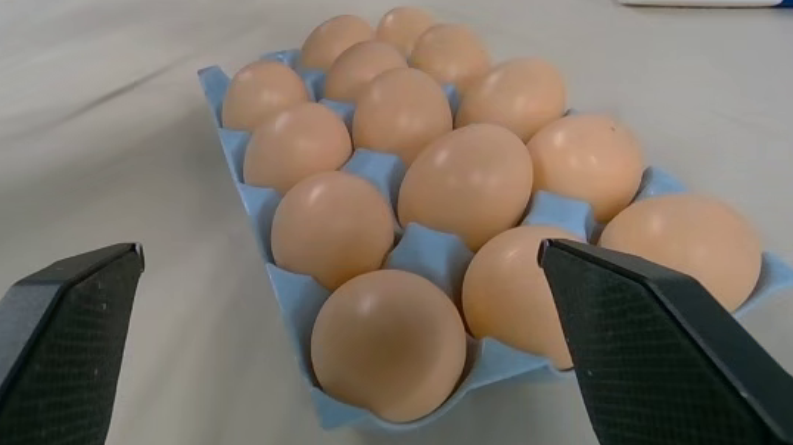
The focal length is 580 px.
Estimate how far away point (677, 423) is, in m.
0.066
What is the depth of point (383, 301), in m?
0.148
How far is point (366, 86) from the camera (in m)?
0.253
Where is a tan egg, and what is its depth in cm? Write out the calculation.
Position in the image: (389, 336)
Opposite edges: (321, 314), (462, 373)
Size in pixels = √((462 − 321)² + (373 − 314)²) = 153 px
True size ≈ 3.9 cm
Depth = focal length × true size / size in pixels = 580 × 3.9 / 153 = 14.8 cm
